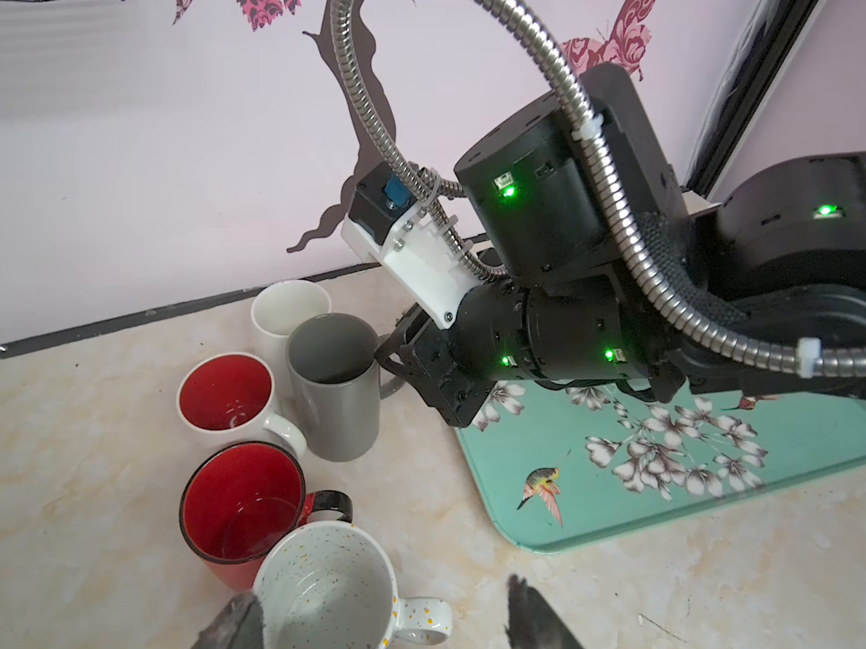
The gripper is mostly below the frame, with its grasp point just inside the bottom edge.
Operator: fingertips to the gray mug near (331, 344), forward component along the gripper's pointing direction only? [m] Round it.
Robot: Around 0.31 meters forward.
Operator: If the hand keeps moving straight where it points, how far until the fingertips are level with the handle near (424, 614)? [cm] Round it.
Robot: 12 centimeters forward.
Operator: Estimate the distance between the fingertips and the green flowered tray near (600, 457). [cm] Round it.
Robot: roughly 41 centimeters
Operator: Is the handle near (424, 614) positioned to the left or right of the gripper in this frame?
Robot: Pretty sure it's right.
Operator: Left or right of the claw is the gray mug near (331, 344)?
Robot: Left, that's it.
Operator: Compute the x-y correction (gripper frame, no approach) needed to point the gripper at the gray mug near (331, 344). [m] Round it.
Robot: Move 0.04 meters left and 0.08 meters down.
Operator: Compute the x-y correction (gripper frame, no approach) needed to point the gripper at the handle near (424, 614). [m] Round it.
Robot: It's 0.03 meters right and 0.16 meters down.
